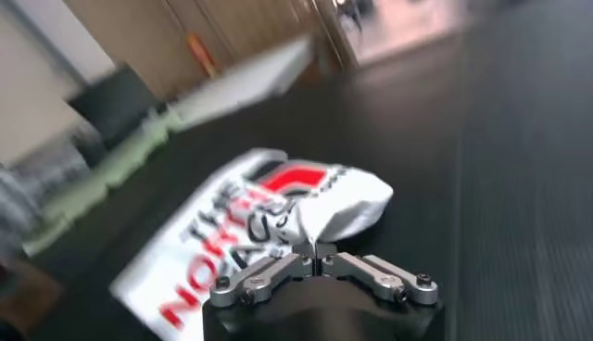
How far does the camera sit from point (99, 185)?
0.734 meters

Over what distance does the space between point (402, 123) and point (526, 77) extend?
11.3 cm

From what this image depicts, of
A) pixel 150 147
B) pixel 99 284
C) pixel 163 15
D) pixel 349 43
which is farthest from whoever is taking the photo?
pixel 163 15

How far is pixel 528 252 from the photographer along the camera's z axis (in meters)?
0.171

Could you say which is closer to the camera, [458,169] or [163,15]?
[458,169]

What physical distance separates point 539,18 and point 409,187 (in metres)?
0.259

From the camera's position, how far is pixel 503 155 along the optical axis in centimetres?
22.6

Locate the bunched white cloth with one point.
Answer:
(320, 208)

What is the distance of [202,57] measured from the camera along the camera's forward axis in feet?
4.562

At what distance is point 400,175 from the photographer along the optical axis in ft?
0.866

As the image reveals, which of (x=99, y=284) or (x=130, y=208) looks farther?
(x=130, y=208)

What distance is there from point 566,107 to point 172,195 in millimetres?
482

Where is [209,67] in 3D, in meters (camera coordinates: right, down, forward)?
(-0.405, -0.497, 1.392)

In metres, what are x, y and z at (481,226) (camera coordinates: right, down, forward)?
(0.118, 0.033, 0.196)

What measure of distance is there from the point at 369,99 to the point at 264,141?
0.160 m

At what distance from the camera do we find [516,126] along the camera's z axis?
0.239 metres

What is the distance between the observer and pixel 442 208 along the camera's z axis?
0.220m

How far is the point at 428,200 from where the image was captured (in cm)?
23.1
